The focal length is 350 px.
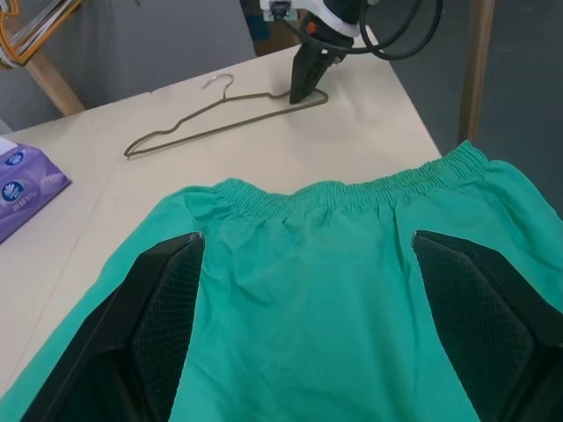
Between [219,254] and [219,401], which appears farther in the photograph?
[219,254]

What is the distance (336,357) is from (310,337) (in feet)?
0.062

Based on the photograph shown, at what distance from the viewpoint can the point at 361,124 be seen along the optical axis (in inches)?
14.35

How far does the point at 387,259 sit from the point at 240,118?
0.299 meters

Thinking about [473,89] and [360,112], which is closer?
[360,112]

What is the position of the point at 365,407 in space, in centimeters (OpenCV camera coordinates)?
(4.2, 9.9, 17.4)

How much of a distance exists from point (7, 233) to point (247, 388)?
1.283ft

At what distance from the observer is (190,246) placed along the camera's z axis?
0.094 metres

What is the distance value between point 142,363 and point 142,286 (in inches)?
0.60

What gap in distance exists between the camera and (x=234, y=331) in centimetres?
23.7

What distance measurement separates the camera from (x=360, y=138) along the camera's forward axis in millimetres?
350

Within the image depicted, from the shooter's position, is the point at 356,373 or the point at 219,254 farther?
the point at 219,254

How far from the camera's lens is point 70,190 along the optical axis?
461 millimetres

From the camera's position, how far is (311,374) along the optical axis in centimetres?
19.1

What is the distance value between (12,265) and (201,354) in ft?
0.971

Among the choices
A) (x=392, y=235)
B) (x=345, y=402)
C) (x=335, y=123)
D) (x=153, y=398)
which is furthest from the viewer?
(x=335, y=123)

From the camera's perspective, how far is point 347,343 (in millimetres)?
194

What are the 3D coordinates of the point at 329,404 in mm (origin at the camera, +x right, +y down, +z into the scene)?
(25, 102, 181)

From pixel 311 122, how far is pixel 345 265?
222 mm

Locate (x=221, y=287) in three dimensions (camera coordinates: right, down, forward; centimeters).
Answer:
(-4.6, 5.7, 26.3)

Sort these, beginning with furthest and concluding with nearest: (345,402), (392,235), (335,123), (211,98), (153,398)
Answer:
(211,98) → (335,123) → (392,235) → (345,402) → (153,398)

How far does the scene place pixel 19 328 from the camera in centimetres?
30.9

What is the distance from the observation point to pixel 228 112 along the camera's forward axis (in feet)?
1.555
